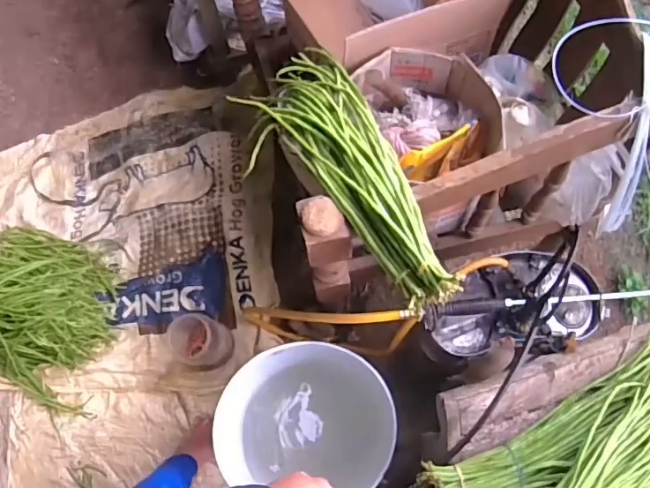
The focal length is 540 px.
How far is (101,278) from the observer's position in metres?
1.318

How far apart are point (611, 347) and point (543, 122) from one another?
15.46 inches

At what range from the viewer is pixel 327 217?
775mm

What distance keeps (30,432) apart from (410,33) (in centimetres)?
132.8

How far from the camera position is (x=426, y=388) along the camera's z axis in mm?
1061

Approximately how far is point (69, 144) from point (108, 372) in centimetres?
72.3

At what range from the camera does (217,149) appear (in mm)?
1438

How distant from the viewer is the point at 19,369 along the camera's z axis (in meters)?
1.213

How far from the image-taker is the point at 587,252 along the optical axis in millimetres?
1373

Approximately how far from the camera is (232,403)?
96.9 cm

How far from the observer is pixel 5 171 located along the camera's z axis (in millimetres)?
1515

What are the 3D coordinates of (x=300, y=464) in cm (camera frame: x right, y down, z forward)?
(-3.6, 47.2, 111.0)

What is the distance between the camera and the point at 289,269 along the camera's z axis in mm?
1392

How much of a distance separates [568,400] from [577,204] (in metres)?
0.357

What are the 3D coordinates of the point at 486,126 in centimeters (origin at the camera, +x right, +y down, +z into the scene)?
(32.0, -22.5, 99.7)

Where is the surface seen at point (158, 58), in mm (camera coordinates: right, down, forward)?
(-482, -587, 1558)
